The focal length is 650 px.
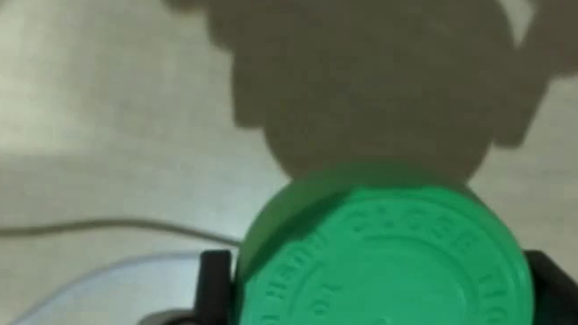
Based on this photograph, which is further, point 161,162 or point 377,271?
point 161,162

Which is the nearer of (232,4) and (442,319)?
(442,319)

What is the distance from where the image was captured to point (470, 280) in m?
0.149

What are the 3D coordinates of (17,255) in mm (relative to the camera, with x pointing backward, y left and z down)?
(-219, 94, 32)

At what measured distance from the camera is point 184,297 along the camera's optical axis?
0.223 metres

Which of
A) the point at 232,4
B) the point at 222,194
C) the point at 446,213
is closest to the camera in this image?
the point at 446,213

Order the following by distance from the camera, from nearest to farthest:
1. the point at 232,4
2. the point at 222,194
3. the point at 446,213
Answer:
the point at 446,213
the point at 232,4
the point at 222,194

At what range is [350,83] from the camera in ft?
0.645

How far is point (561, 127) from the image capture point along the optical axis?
0.201m

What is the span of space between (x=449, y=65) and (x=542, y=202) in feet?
0.179

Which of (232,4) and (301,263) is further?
(232,4)

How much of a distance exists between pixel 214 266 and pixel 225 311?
2.1 cm

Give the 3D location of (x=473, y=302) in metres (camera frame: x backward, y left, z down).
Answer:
(-0.151, -0.043, 0.032)

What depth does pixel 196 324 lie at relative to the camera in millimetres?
120

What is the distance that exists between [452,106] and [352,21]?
39 mm

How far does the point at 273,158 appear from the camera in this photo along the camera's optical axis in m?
0.205

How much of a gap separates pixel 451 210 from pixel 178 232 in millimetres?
101

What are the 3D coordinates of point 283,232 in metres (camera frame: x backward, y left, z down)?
(-0.147, 0.001, 0.016)

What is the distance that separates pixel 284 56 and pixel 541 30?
7.2 cm

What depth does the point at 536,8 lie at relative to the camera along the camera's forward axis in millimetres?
189

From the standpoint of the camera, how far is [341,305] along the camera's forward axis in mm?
150

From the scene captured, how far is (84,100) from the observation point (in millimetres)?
200

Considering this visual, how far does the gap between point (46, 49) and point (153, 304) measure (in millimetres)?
92
